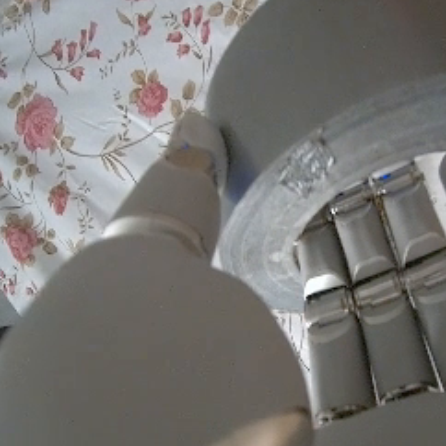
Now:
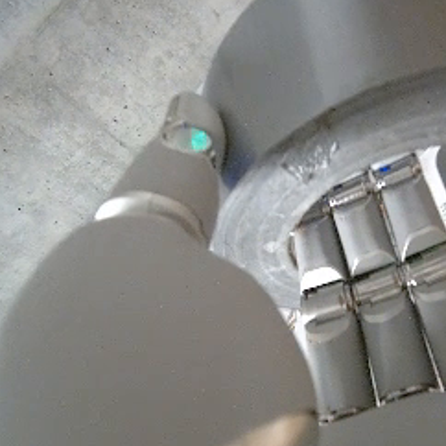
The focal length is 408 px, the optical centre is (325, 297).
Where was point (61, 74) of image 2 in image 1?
out of view
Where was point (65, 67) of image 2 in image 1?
out of view
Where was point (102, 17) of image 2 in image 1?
out of view
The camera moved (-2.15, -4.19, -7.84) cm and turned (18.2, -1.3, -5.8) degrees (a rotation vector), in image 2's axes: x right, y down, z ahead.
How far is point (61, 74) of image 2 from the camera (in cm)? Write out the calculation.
Match in image 1: out of view, so can't triangulate
Depth by eye: about 73.2 cm
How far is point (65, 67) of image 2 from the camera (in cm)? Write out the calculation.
Match in image 1: out of view, so can't triangulate
Depth by eye: about 72.7 cm
